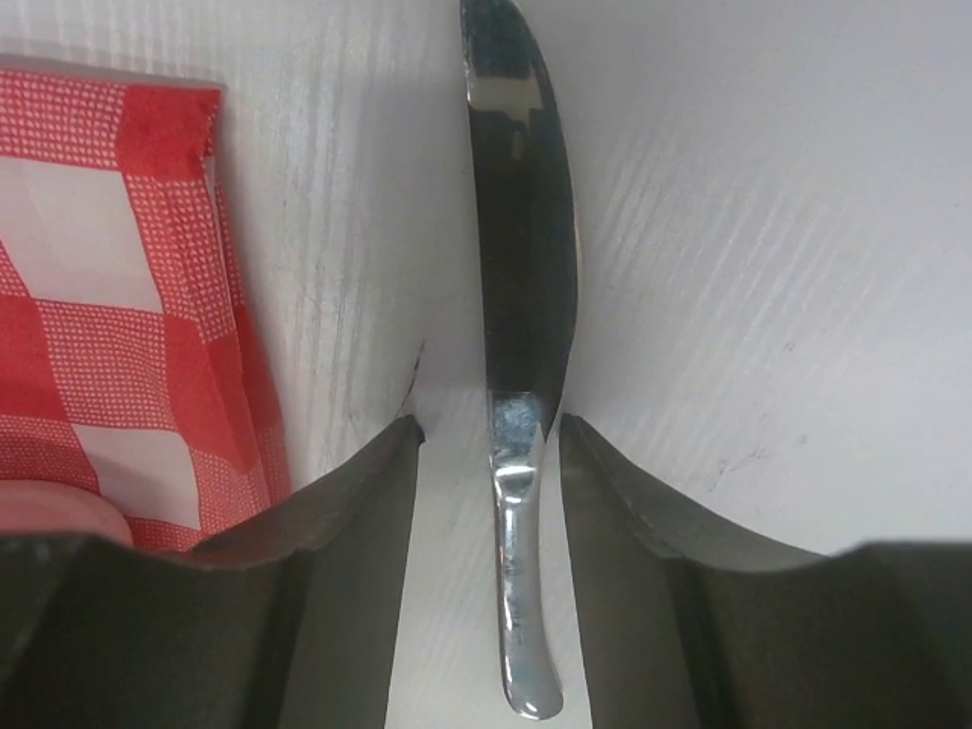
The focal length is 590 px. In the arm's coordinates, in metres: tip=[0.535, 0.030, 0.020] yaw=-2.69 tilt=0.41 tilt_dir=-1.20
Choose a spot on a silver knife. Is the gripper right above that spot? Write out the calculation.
Silver knife: pixel (524, 198)
Spot straight below the gripper: (482, 435)
Error right in the image ≈ 0.009 m
Error up in the image ≈ 0.060 m
Image right, in the arm's axes = (cos(yaw), sin(yaw)) = (cos(-2.69), sin(-2.69)) = (-0.900, -0.436)
Image up, in the arm's axes = (-sin(yaw), cos(yaw)) = (0.436, -0.900)
Move = error right × image right + error up × image up = 0.009 × (-0.900, -0.436) + 0.060 × (0.436, -0.900) = (0.018, -0.058) m
Target = tip + move = (0.535, 0.030) + (0.018, -0.058) = (0.553, -0.028) m
Distance to move = √(0.018² + (-0.058)²) = 0.061 m
Lined up (within 0.02 m)? 0.061 ≥ 0.02, so no
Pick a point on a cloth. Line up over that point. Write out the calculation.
Cloth: pixel (140, 395)
Spot straight below the gripper: (482, 435)
Error right in the image ≈ -0.080 m
Error up in the image ≈ 0.016 m
Image right, in the arm's axes = (cos(yaw), sin(yaw)) = (cos(-2.69), sin(-2.69)) = (-0.900, -0.436)
Image up, in the arm's axes = (-sin(yaw), cos(yaw)) = (0.436, -0.900)
Move = error right × image right + error up × image up = -0.080 × (-0.900, -0.436) + 0.016 × (0.436, -0.900) = (0.079, 0.020) m
Target = tip + move = (0.535, 0.030) + (0.079, 0.020) = (0.614, 0.050) m
Distance to move = √(0.079² + 0.020²) = 0.081 m
Lined up before moving (within 0.02 m)? 0.081 ≥ 0.02, so no
